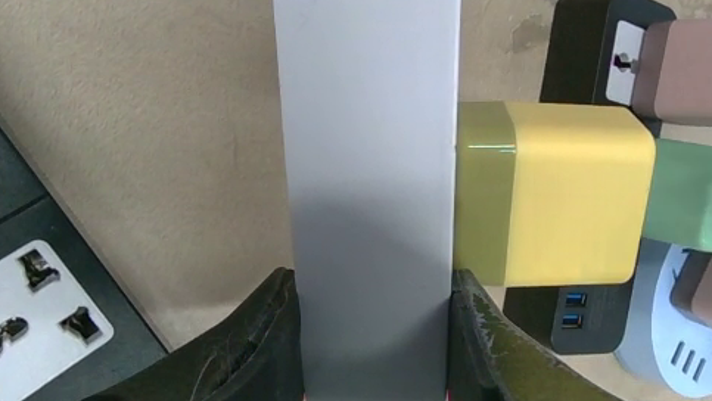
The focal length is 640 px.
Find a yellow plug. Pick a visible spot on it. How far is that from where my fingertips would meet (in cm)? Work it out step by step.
Where the fingertips would meet: pixel (380, 282), depth ≈ 14.8 cm
Yellow plug: pixel (553, 161), depth ≈ 13.8 cm
Ahead = object depth - fingertip depth = 13.8 - 14.8 = -1.0 cm
Right of the fingertips ≈ 3.8 cm
Down from the fingertips ≈ -2.8 cm
Distance = √(ahead² + right² + down²) = √((-1.0)² + 3.8² + (-2.8)²) = 4.8 cm
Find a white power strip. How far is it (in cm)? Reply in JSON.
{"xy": [28, 288], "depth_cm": 16.0}
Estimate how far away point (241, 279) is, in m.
0.222
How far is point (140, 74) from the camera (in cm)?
19.7
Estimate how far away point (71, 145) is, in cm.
18.8
